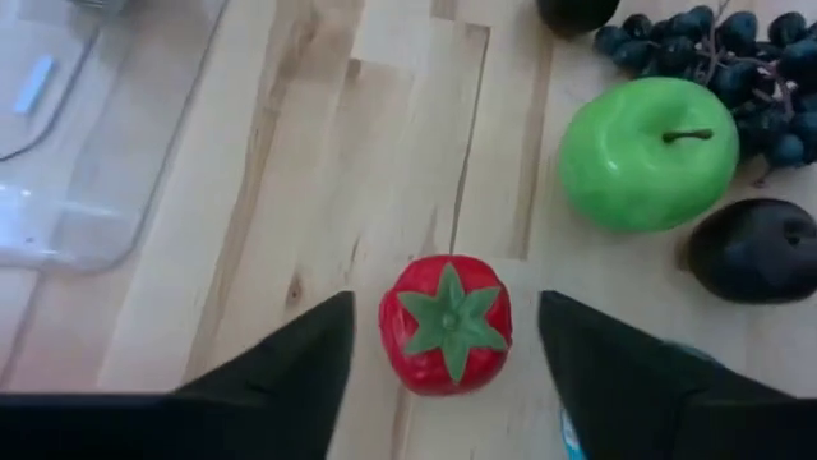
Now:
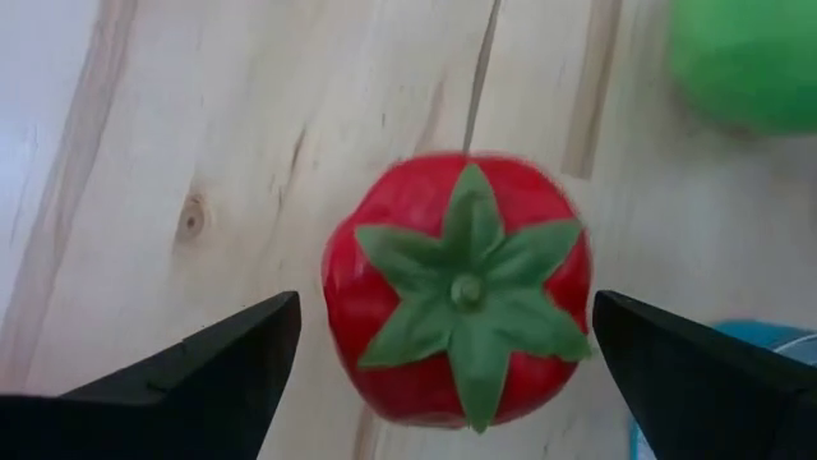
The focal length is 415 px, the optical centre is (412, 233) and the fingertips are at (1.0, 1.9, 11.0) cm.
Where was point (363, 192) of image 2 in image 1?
[397, 274]
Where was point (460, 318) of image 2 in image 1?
[446, 333]
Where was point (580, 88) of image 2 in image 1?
[517, 208]
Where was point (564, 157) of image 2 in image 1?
[510, 249]
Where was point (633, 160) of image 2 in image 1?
[552, 247]
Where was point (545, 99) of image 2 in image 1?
[497, 215]
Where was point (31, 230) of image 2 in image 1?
[205, 300]
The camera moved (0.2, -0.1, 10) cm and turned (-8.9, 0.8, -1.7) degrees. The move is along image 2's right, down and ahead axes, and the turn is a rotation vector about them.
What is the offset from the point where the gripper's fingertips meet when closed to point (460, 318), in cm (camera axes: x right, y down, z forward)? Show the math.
In image 1: (446, 333)
Lens distortion: small
With the camera's turn undone = (446, 333) rotated by (8.9, -0.8, 1.7) degrees = (437, 268)
Disparity in y = 268 - 318 = -50 px
Pixels from centre = 268 - 233 = 35 px
Depth = (focal length * move down - pixels from centre * move ahead) / disparity = (415 * (-0.1) - 35 * 10) / (-50) = (-41.5 - 350) / (-50) = -391.5 / (-50) = 7.8 cm
Right of the camera = (x - centre x) * depth / focal length = (460 - 412) * 7.8 / 415 = 0.9 cm
Down from the camera = (y - centre y) * depth / focal length = (318 - 233) * 7.8 / 415 = 1.6 cm
Offset = (right, down, depth) - fingertips = (0.9, 1.6, 7.8) - (1.0, 1.9, 11.0) = (-0.1, -0.3, -3.2) cm
If I closed now, would that point be between the fingertips? maybe
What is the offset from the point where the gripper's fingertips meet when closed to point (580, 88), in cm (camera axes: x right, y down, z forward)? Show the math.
In image 1: (517, 208)
Lens distortion: small
With the camera's turn undone = (517, 208) rotated by (8.9, -0.8, 1.7) degrees = (515, 146)
Disparity in x = 515 - 580 = -65 px
Pixels from centre = 515 - 412 = 103 px
Depth = (focal length * move right - pixels from centre * move ahead) / disparity = (415 * 0.2 - 103 * 10) / (-65) = (83 - 1030) / (-65) = -947 / (-65) = 14.6 cm
Right of the camera = (x - centre x) * depth / focal length = (580 - 412) * 14.6 / 415 = 5.9 cm
Down from the camera = (y - centre y) * depth / focal length = (88 - 233) * 14.6 / 415 = -5.1 cm
Offset = (right, down, depth) - fingertips = (5.9, -5.1, 14.6) - (1.0, 1.9, 11.0) = (4.9, -7.0, 3.6) cm
If I closed now, would that point be between the fingertips? no
